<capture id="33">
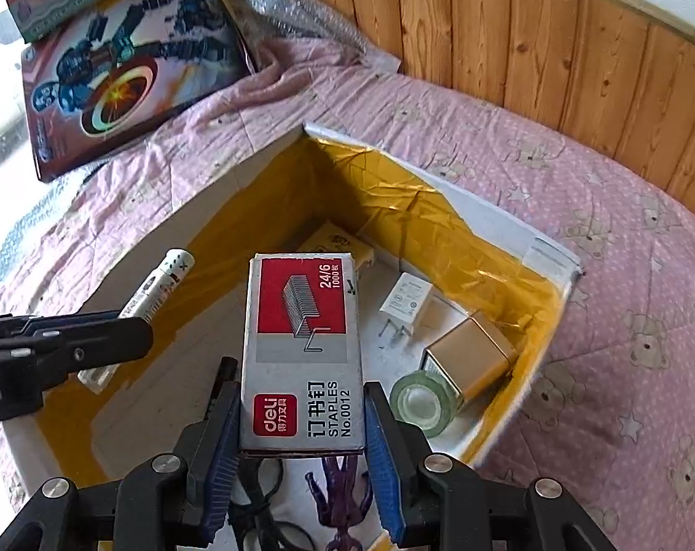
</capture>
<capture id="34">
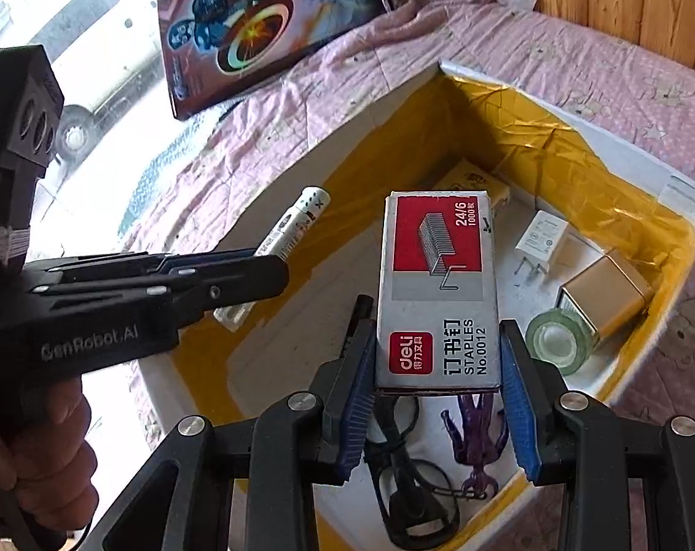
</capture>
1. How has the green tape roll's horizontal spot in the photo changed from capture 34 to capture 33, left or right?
Left
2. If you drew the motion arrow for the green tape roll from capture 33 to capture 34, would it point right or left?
Right
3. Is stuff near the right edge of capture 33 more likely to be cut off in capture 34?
Yes
